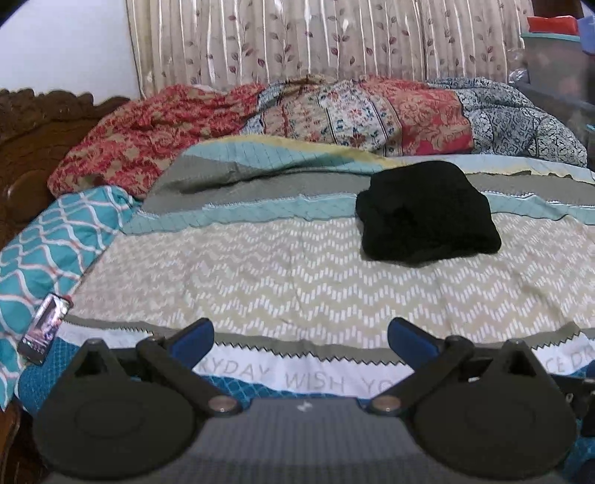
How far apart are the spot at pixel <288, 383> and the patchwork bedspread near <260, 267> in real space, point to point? 18.3 cm
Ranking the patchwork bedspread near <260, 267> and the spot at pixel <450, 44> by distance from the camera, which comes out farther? the spot at pixel <450, 44>
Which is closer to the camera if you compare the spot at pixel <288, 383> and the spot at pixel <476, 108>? the spot at pixel <288, 383>
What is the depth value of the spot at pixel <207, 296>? 36.3 cm
